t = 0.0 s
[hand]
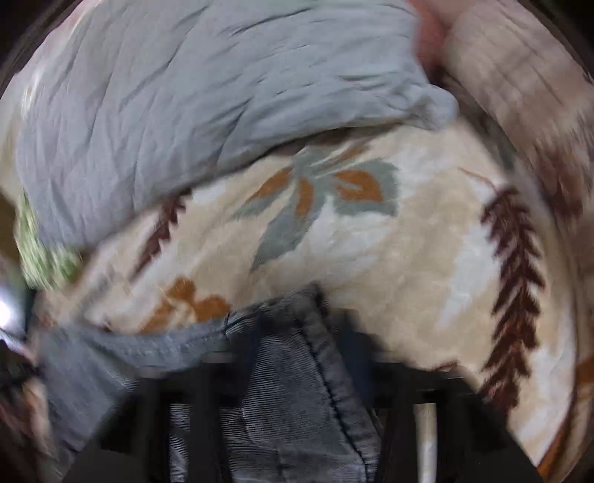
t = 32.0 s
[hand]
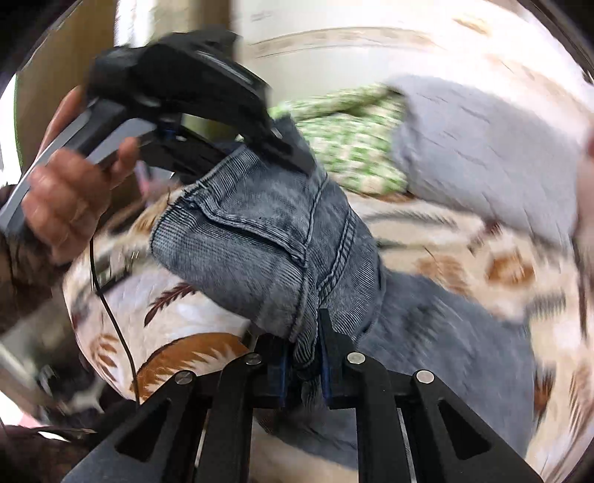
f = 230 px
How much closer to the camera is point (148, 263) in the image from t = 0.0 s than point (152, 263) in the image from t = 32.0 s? 129 millimetres
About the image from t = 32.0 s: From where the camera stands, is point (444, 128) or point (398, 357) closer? Point (398, 357)
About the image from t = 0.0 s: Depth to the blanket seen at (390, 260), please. 131 millimetres
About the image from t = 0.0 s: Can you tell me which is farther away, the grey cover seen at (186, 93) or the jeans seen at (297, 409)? The grey cover
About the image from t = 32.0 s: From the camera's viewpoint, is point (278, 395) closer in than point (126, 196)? Yes
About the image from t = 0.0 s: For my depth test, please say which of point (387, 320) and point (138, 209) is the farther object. Point (138, 209)
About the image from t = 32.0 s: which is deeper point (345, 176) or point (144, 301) Point (345, 176)
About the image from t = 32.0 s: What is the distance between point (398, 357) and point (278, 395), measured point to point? 171 millimetres
